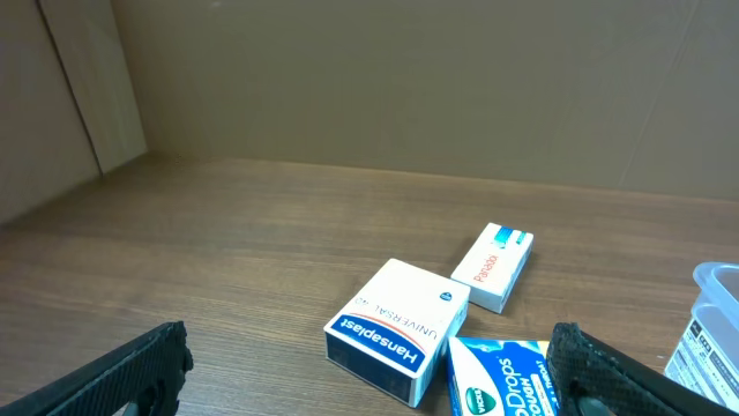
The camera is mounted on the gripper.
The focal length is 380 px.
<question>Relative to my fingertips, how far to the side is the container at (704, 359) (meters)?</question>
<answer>Looks like 0.204 m to the right.</answer>
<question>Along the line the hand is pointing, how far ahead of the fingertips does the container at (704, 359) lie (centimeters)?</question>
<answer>9.3 cm more.</answer>
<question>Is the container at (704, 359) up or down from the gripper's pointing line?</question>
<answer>It's down.</answer>
